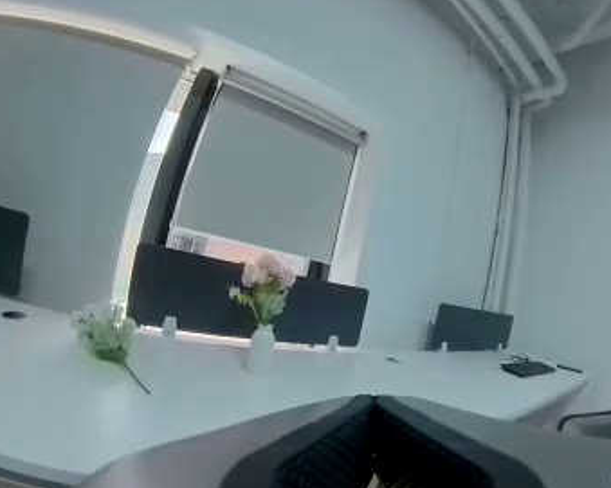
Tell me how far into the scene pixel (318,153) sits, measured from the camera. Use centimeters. 122.8 cm.
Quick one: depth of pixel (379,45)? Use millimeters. 1128 mm.
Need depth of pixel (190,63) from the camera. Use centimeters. 97.5 cm.
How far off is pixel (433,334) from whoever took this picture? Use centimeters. 113.9 cm.
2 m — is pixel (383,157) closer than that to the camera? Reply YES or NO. YES.
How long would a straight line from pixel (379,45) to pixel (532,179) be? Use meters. 1.467 m.
